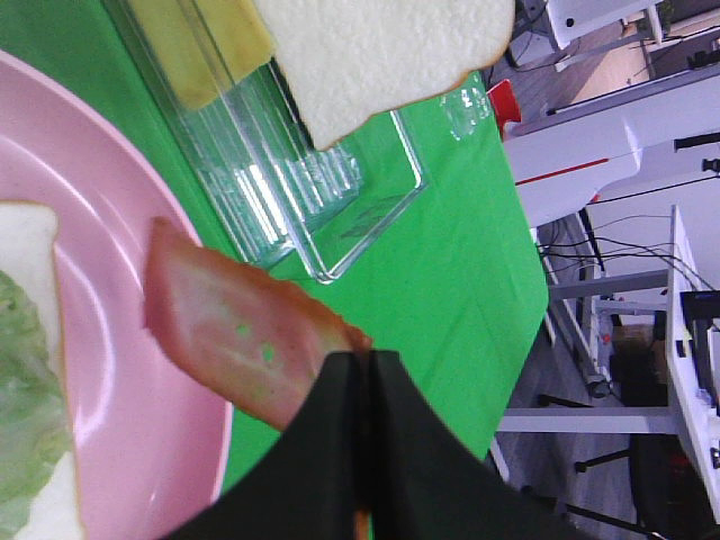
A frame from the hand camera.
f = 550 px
What's the length of the vector from the point at (564, 205) to the point at (493, 133)?
A: 4.896 metres
B: 1.234 metres
C: 0.619 metres
D: 2.458 metres
B
Compared with the point at (493, 133), is the point at (449, 300) closer to the camera?
A: Yes
B: No
A
Estimate depth: the point at (53, 242).
A: 0.110 metres
B: 0.066 metres
C: 0.183 metres
D: 0.040 metres
C
Depth estimate for the point at (340, 28), please.
A: 0.531 metres
B: 0.098 metres
C: 0.172 metres
D: 0.302 metres
D
Which has more distance from the camera: the point at (521, 289) or the point at (564, 205)?
A: the point at (564, 205)
B: the point at (521, 289)
A
Could you estimate how far the point at (529, 204) is from the camera?
A: 0.985 metres
B: 1.790 metres
C: 0.298 metres
D: 0.542 metres
B
